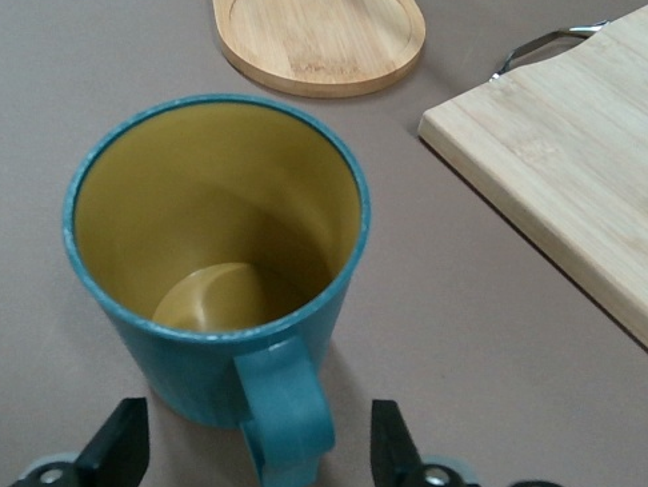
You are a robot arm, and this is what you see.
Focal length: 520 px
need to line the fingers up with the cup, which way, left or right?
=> left
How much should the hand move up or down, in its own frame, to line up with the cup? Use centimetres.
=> 6.8 up
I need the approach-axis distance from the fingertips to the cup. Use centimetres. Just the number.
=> 4.9
